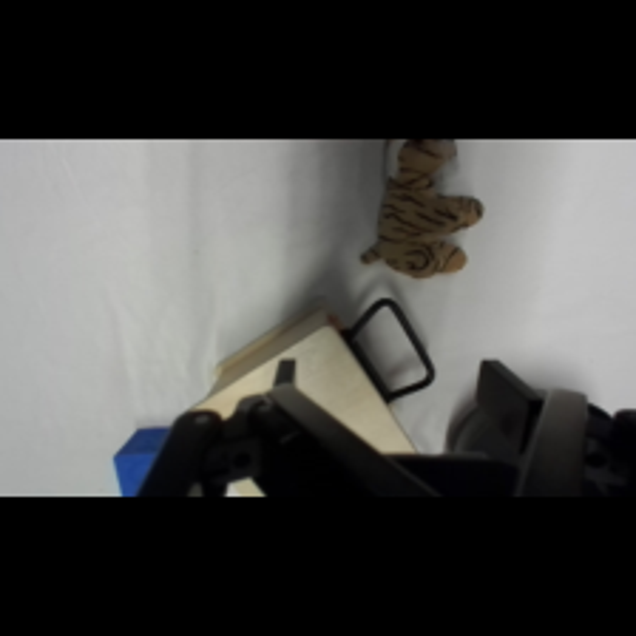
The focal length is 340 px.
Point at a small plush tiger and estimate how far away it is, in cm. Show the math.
Pixel: (415, 222)
Endpoints: (388, 194), (473, 225)
Size in pixels = √((473 − 388)² + (225 − 194)²) = 90 px
Physical size ≈ 8.5 cm
Distance from the camera = focal length × physical size / size in pixels = 340 × 8.5 / 90 = 32.1 cm
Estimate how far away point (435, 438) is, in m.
0.42
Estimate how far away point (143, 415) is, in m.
0.41
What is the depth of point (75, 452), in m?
0.42
